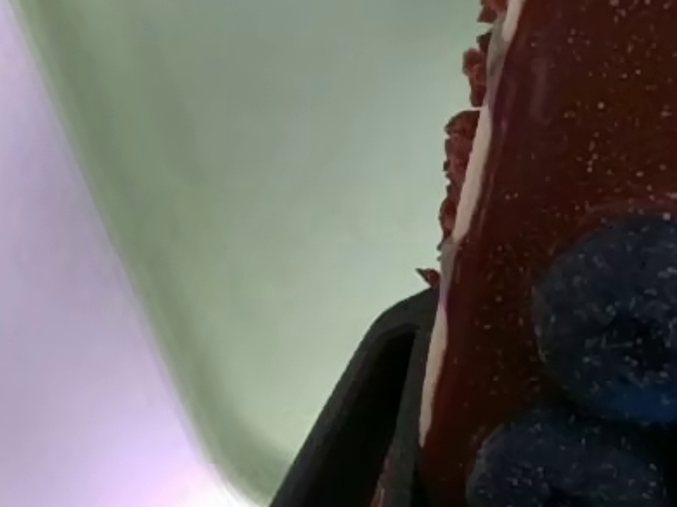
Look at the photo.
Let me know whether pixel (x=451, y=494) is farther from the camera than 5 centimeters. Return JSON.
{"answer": true}
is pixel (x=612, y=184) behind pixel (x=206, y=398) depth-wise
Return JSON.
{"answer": false}
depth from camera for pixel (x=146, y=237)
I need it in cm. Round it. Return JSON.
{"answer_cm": 23}
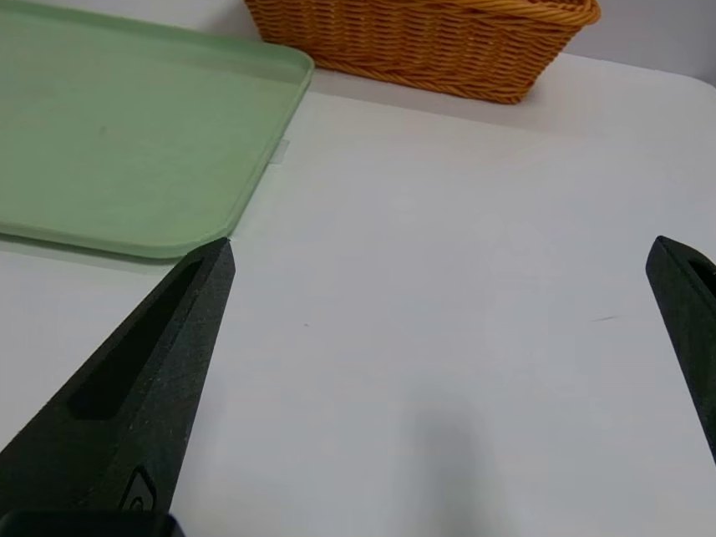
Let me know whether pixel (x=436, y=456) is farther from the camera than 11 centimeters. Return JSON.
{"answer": true}
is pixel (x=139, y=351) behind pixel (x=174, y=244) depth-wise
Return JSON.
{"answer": false}
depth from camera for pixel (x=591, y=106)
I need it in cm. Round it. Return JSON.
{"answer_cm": 47}
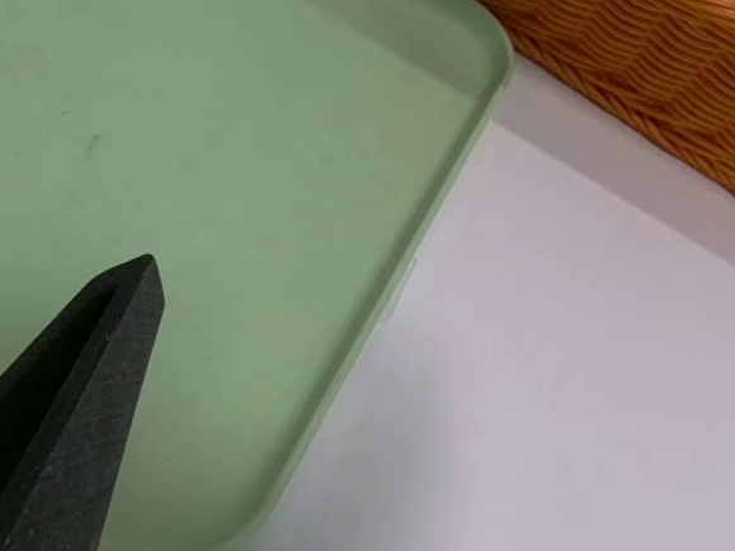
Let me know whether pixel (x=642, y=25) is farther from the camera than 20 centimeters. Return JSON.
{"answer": true}
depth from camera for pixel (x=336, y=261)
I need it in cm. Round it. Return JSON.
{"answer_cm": 27}
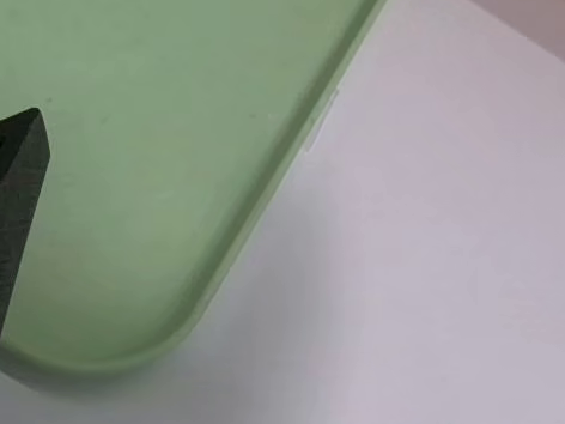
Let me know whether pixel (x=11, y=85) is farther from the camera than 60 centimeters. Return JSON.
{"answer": false}
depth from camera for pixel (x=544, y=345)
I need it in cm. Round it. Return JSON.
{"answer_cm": 27}
